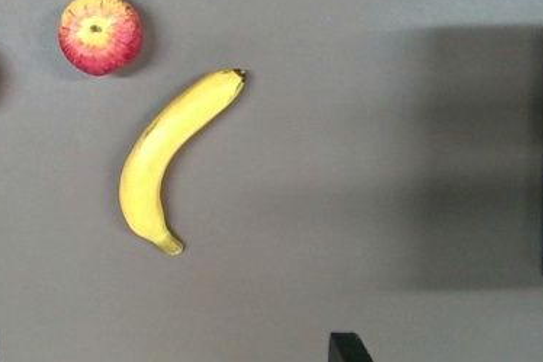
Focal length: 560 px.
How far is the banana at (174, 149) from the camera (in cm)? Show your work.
True span ~ 16.2 cm
Edges: (142, 236), (201, 77)
Span in pixels = sqrt((201 - 142)**2 + (236 - 77)**2) = 170 px
Distance from the camera = focal length * true span / span in pixels = 560 * 16.2 / 170 = 53.4 cm
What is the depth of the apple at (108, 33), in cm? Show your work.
True span ~ 7.2 cm
Edges: (58, 33), (143, 33)
Span in pixels = 143 - 58 = 85 px
Distance from the camera = focal length * true span / span in pixels = 560 * 7.2 / 85 = 47.4 cm
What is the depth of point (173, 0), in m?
0.537
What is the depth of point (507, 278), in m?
0.566
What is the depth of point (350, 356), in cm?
13.5
